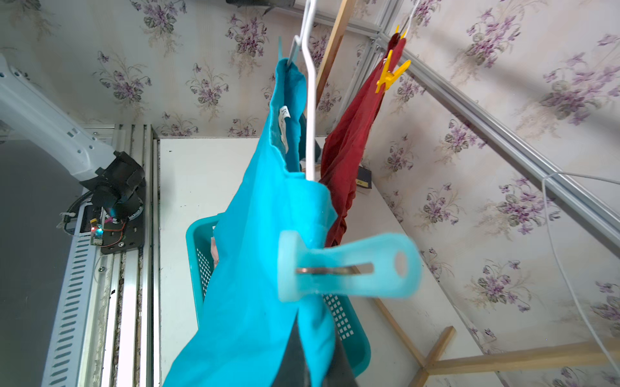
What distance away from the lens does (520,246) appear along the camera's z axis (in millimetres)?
517

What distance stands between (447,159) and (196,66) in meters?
0.776

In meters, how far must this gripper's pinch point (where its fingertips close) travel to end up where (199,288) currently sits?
0.350

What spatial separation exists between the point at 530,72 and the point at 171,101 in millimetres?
929

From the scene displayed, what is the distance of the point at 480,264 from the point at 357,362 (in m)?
0.448

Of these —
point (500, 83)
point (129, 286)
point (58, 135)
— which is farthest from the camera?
point (500, 83)

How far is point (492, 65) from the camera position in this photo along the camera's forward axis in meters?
0.521

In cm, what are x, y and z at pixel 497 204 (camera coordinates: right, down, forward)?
(46.6, 2.8, 54.8)

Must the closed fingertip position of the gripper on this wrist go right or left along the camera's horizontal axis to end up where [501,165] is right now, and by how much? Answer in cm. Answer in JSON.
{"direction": "right", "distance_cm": 46.3}

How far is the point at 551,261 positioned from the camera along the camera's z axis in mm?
476

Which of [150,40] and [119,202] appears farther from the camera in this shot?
[150,40]

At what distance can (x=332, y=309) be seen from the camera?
46.0 cm

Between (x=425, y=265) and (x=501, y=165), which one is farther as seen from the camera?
(x=425, y=265)

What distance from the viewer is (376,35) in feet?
2.449

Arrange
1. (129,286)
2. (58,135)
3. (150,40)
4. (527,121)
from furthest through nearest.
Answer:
(150,40), (527,121), (129,286), (58,135)

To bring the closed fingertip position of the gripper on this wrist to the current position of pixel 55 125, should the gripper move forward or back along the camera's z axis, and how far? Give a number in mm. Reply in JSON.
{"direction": "forward", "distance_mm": 244}

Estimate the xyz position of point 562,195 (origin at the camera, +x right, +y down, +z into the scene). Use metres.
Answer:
(0.494, 0.007, 0.428)

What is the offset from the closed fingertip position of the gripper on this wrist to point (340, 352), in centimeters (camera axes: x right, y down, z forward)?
(0.8, -0.3, -2.6)

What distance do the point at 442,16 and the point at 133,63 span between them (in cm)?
84.2

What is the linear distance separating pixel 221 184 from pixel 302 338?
62.7 centimetres

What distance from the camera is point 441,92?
593 millimetres

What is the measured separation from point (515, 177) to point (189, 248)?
2.392 ft

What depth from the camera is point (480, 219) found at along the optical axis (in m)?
0.583

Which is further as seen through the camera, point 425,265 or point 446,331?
point 425,265

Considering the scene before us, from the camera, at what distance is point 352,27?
27.46 inches

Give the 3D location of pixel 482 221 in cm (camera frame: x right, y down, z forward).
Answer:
(45.3, 7.1, 57.8)

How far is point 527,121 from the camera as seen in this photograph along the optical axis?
0.482 m
